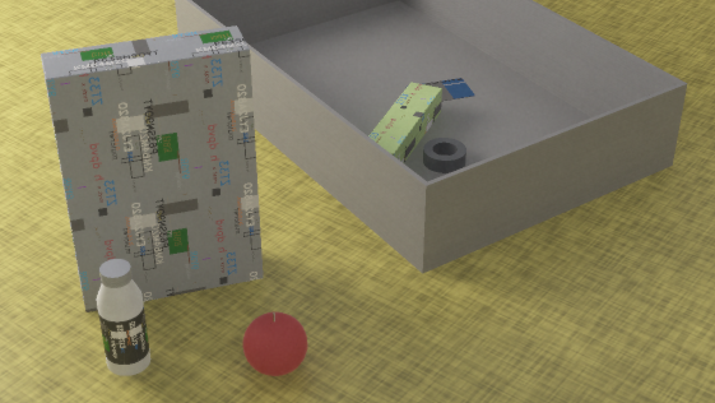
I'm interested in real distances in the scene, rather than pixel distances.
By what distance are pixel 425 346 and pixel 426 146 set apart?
360 millimetres

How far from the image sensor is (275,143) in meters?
1.548

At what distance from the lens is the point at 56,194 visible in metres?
1.460

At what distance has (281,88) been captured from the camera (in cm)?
148.2

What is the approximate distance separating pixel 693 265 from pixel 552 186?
18.4 cm

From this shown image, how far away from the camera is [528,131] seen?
5.171 ft

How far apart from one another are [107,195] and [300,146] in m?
0.349

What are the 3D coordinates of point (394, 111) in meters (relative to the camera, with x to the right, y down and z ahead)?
(0.049, -0.118, 1.546)

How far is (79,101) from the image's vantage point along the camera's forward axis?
113.1 centimetres

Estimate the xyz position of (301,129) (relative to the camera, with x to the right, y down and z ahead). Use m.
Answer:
(-0.070, -0.090, 1.471)

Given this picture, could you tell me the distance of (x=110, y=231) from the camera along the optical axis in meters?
1.224

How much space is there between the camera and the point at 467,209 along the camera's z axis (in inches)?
51.99

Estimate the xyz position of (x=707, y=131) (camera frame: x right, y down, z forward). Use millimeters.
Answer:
(471, -93, 1582)

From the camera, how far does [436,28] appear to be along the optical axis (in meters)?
1.829

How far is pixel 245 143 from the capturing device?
3.990 feet
